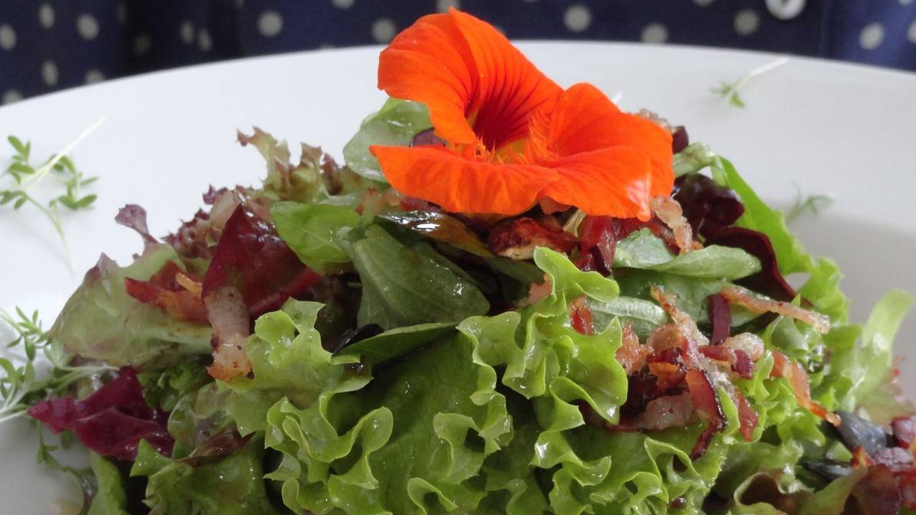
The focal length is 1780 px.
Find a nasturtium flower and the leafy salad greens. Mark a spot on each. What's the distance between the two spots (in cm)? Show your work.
Nasturtium flower: at (512, 129), depth ≈ 31.9 cm
Leafy salad greens: at (529, 489), depth ≈ 30.2 cm
Offset across the image ≈ 6.4 cm
Depth offset = 31.9 - 30.2 = 1.7 cm
Straight-line distance = sqrt(offset across the image^2 + depth offset^2) = sqrt(6.4^2 + 1.7^2) = 6.6 cm
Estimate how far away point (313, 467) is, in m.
0.30
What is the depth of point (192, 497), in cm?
32.5
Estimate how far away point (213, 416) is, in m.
0.33
